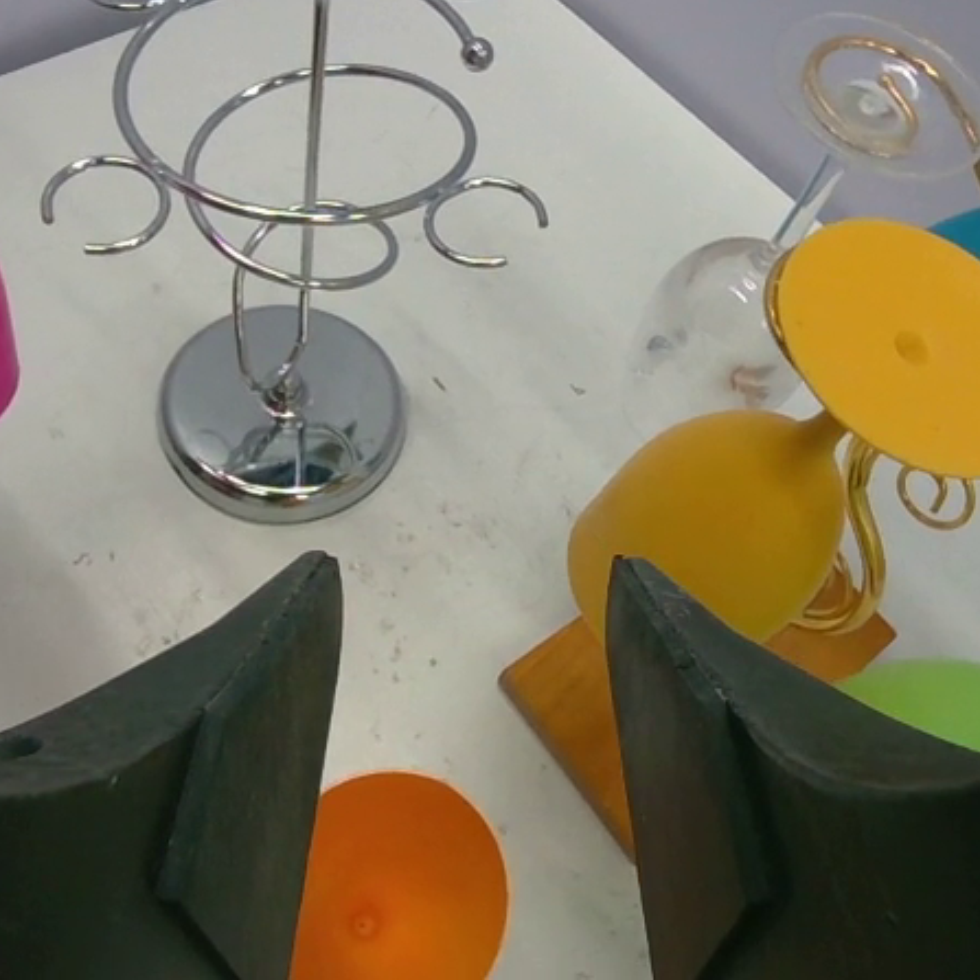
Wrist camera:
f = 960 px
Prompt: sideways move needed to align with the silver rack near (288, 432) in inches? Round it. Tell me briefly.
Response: Best guess: 5 inches to the left.

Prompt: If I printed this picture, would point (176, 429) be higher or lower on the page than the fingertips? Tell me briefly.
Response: In the picture, point (176, 429) appears higher than the fingertips.

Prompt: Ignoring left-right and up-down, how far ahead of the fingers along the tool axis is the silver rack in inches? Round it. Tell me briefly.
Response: Around 11 inches forward.

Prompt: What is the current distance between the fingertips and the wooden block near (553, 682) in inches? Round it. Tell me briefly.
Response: 15 inches in a straight line.

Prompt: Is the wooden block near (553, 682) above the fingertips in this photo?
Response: No.

